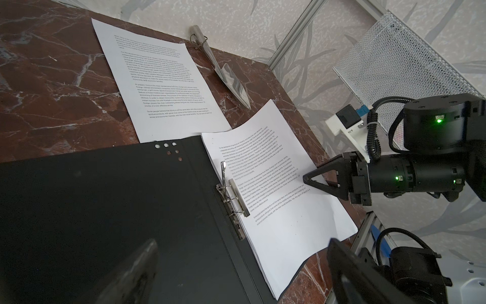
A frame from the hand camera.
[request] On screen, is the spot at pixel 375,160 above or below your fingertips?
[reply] Above.
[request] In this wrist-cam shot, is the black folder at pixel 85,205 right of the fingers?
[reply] Nope.
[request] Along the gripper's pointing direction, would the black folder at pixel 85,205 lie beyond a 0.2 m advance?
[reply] Nope.
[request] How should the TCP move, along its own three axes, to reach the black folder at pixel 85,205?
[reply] Left 0.187 m, down 0.058 m, forward 0.097 m.
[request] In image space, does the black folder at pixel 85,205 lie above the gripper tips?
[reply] Yep.
